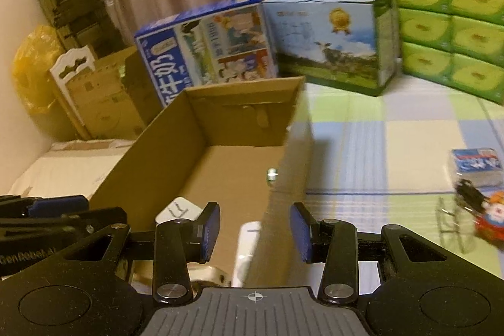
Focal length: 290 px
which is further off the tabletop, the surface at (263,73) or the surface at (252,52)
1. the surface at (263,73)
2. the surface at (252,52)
2
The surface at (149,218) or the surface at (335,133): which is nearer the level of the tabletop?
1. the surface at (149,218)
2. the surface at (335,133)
2
